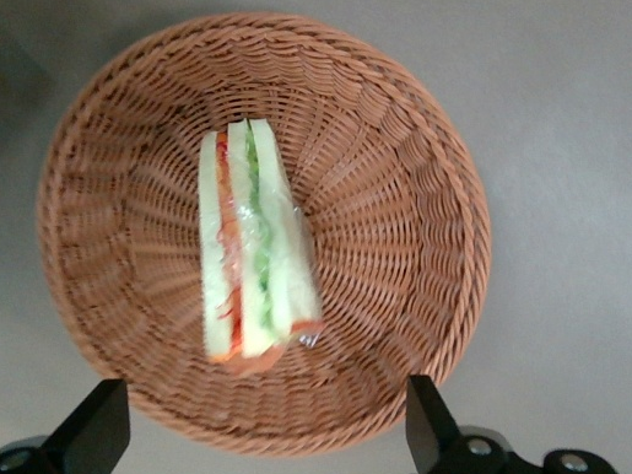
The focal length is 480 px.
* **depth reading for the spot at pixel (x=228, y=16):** 26.7 cm
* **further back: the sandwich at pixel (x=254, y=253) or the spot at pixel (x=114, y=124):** the spot at pixel (x=114, y=124)
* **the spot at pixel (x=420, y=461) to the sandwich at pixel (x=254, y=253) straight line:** 14.6 cm
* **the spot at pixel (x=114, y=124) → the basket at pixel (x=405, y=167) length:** 19.2 cm
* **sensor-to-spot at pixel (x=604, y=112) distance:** 30.2 cm
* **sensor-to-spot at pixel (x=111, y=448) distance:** 13.7 cm
